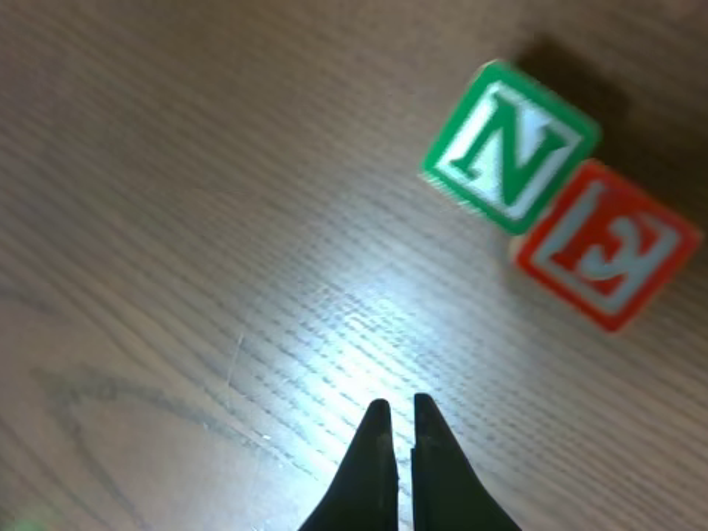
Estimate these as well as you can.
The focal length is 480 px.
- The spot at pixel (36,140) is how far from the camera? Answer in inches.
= 7.2
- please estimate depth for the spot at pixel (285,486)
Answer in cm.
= 17.8
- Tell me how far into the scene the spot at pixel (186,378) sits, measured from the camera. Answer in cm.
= 18.3
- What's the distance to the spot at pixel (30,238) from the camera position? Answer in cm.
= 19.3
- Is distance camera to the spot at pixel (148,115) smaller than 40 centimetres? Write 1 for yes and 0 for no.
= 1
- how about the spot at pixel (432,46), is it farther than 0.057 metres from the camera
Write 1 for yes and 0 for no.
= 1
